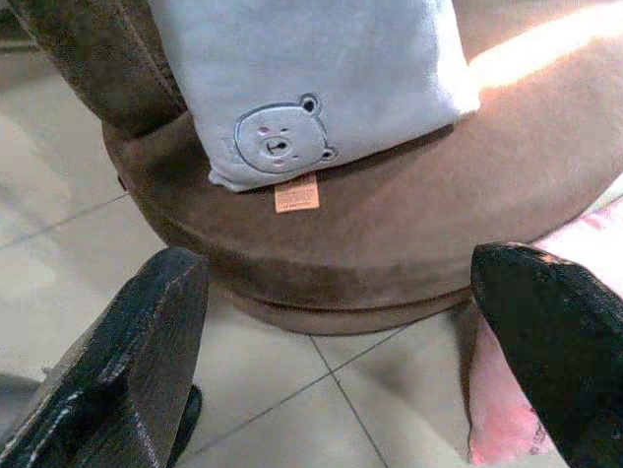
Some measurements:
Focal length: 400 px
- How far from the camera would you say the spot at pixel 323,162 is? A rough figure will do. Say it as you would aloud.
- Three hundred sixty-eight millimetres.
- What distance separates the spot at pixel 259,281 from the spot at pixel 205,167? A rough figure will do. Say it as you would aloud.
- One hundred thirty-one millimetres.
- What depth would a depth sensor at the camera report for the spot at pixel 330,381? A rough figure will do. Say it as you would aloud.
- Six hundred seventy-eight millimetres.
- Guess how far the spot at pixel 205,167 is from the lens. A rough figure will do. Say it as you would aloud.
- Four hundred fourteen millimetres.
